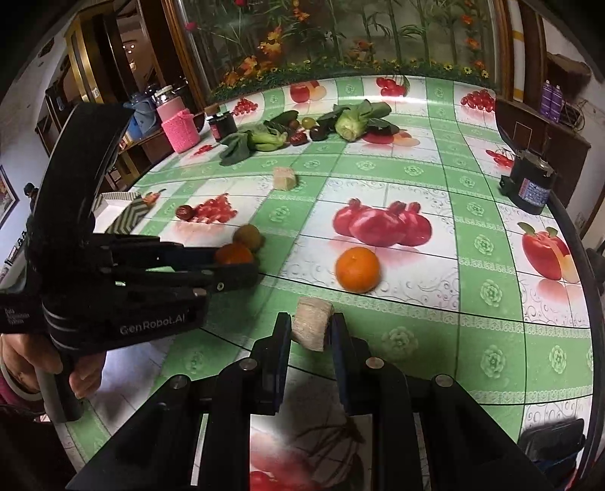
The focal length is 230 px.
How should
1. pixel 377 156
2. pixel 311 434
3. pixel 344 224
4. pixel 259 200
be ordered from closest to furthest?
pixel 311 434 → pixel 344 224 → pixel 259 200 → pixel 377 156

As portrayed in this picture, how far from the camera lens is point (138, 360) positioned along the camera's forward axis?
0.144 meters

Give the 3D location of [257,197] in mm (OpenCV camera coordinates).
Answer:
(-58, -71, 253)

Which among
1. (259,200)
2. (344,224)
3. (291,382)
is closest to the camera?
(291,382)

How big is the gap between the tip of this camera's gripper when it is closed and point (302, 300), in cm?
2.1

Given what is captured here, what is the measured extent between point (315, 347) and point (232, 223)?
170 millimetres

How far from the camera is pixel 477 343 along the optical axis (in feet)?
0.371

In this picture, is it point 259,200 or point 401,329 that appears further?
point 259,200

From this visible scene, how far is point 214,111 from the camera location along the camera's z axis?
0.398 meters

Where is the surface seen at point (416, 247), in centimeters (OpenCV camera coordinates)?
(8.5, -1.0, 17.1)

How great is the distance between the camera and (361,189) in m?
0.231

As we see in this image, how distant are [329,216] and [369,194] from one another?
50 millimetres

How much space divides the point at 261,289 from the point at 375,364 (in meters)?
0.114

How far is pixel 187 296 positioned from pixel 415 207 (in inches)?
7.82

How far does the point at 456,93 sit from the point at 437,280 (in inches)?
17.08

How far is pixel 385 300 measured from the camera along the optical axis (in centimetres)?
14.9

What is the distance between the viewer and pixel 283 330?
102 mm

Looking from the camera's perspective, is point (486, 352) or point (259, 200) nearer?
point (486, 352)

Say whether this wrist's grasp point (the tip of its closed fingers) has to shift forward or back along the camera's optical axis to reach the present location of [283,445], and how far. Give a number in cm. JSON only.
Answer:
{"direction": "back", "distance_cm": 3.1}

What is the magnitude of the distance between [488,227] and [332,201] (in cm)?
15.8

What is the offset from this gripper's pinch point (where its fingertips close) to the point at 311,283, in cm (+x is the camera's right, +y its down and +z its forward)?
(0.0, -2.0, 4.0)

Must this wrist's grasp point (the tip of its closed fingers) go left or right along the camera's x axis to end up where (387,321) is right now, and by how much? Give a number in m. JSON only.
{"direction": "right", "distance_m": 0.049}

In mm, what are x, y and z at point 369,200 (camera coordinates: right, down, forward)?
(59, -58, 216)

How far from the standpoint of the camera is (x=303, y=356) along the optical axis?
0.440 ft

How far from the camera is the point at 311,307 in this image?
0.111 metres

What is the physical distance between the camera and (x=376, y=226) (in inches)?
7.59

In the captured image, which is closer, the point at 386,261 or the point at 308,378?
the point at 308,378
